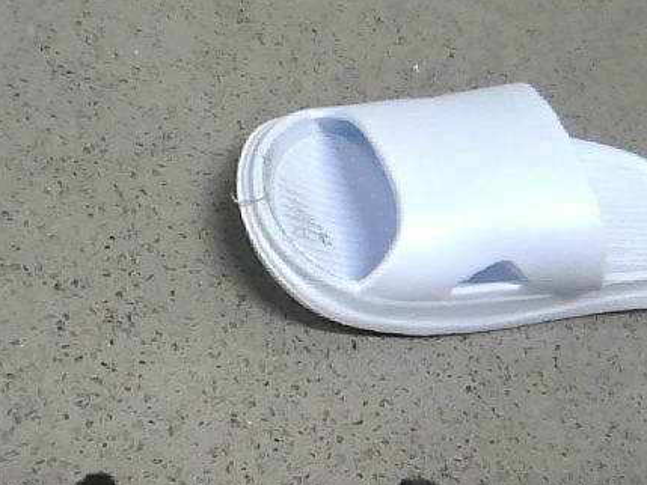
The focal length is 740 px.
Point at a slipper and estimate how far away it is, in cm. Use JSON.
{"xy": [451, 213], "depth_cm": 24.7}
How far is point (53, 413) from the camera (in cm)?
21.7
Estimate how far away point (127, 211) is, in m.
0.26
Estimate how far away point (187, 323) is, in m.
0.25
